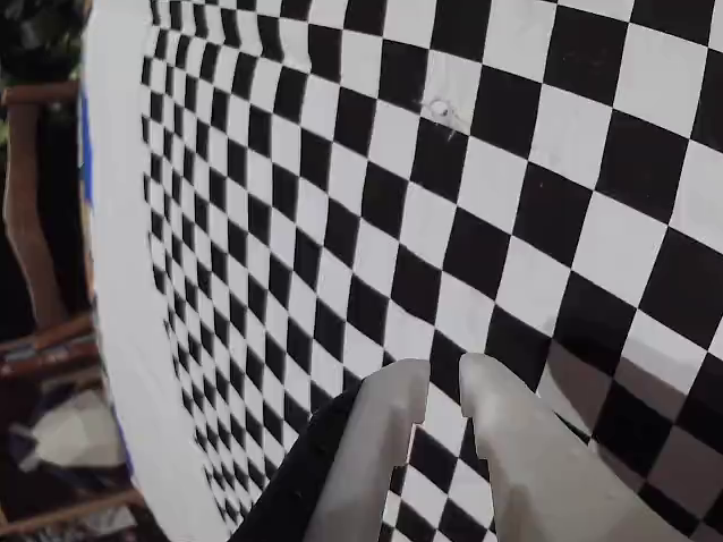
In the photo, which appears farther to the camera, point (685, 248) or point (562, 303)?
point (562, 303)

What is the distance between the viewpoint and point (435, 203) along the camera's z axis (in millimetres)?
180

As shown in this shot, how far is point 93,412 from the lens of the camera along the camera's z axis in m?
1.535

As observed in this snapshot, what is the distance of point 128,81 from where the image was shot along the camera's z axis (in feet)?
1.371

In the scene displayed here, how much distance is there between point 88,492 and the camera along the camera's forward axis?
162.1cm

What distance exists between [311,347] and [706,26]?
0.202m

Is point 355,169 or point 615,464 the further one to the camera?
point 355,169

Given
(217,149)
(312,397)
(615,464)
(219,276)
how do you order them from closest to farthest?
(615,464) < (312,397) < (217,149) < (219,276)

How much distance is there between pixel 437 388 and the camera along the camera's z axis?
0.198 meters

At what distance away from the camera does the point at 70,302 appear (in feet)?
2.771

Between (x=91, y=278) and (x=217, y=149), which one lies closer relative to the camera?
(x=217, y=149)

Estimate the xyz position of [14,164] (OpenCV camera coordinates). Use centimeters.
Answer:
(-54.8, -16.2, 79.7)

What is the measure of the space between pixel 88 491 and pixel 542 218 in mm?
1862

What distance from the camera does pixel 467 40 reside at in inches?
6.11

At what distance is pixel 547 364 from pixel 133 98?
14.59 inches

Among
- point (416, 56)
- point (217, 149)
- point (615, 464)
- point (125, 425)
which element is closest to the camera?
point (615, 464)

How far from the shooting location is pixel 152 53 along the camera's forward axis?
365 mm

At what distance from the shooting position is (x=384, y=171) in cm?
19.6

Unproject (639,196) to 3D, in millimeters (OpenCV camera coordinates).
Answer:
(61, -16, 125)

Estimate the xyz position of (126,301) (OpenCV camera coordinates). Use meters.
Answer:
(-0.222, 0.028, 0.542)

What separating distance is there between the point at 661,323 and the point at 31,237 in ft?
2.971

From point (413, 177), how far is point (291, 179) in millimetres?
74

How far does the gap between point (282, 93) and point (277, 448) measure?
0.189 metres
